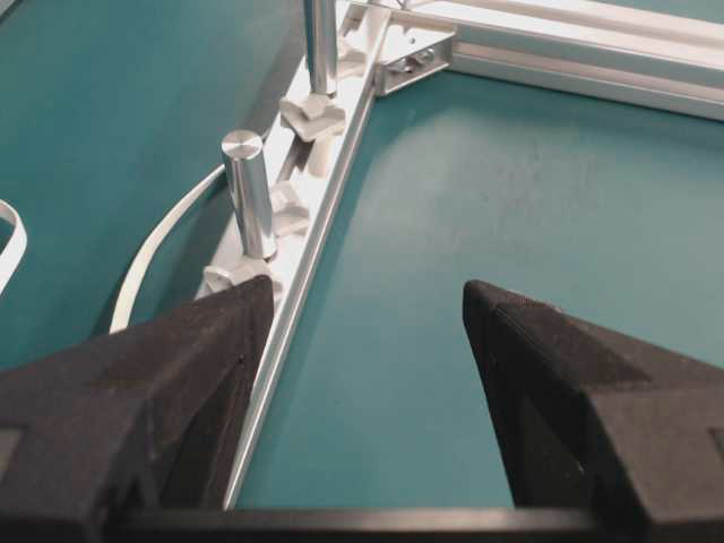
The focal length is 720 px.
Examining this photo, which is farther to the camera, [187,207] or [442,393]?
[187,207]

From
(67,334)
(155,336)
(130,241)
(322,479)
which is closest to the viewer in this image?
(155,336)

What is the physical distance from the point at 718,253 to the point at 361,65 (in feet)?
0.531

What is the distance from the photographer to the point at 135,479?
8.8 cm

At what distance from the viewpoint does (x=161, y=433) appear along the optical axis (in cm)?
9.1

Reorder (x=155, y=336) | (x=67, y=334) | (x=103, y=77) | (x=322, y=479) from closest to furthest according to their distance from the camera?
(x=155, y=336)
(x=322, y=479)
(x=67, y=334)
(x=103, y=77)

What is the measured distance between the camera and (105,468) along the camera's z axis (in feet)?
0.289

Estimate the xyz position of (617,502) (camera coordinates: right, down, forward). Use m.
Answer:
(0.030, 0.027, 0.080)

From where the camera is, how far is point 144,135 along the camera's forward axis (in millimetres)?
314

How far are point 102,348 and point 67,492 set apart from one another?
2.5 cm

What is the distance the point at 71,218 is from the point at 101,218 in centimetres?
1.2

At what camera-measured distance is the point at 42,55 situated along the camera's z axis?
0.342 meters

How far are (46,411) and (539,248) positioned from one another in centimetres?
22.7

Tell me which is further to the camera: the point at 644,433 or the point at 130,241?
the point at 130,241

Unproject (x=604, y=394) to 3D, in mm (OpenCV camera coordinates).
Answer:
(33, 17, 94)

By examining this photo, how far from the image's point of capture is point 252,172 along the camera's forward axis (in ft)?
0.683

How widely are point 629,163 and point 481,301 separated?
0.634 feet

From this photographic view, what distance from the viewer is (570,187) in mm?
303

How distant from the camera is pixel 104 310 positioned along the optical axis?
0.871ft

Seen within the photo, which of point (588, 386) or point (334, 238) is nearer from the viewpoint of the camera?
point (588, 386)

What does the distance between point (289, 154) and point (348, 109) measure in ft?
0.106

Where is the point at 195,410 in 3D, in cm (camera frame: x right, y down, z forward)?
(-2.3, 2.1, 10.7)

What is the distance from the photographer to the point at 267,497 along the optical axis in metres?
0.229
